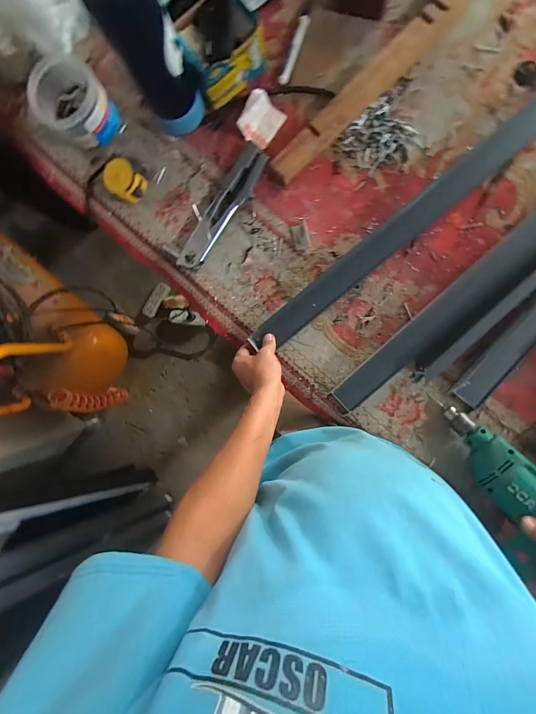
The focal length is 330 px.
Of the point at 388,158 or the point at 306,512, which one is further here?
the point at 388,158

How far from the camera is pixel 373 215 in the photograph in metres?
0.571

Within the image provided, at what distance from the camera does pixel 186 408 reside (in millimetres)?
1426

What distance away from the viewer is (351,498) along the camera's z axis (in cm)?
31.6

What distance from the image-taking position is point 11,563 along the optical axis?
99.0 cm

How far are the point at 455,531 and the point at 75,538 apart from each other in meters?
1.335

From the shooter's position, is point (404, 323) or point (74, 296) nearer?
point (404, 323)

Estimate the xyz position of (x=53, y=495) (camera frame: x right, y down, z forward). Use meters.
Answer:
(-0.819, 0.529, 1.247)

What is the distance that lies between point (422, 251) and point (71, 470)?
4.811 feet

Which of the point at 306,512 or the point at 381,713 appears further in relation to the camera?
the point at 306,512

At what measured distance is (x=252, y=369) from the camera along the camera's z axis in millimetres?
512

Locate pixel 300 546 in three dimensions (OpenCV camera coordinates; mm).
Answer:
(27, 158, 271)

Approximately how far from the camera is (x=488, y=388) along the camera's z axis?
54.7 cm

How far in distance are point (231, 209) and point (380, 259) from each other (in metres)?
0.280

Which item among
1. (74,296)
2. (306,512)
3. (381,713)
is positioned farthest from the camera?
(74,296)

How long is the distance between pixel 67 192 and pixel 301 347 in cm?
55.5

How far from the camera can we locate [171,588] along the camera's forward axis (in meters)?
0.268

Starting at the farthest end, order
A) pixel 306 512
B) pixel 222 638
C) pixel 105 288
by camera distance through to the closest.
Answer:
pixel 105 288
pixel 306 512
pixel 222 638

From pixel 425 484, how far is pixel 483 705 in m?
0.187

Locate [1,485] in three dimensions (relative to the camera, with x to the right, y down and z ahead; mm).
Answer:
(-854, 410, 1043)

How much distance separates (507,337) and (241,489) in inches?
19.24

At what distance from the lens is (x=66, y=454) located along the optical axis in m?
1.297

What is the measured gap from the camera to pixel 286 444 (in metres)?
0.517
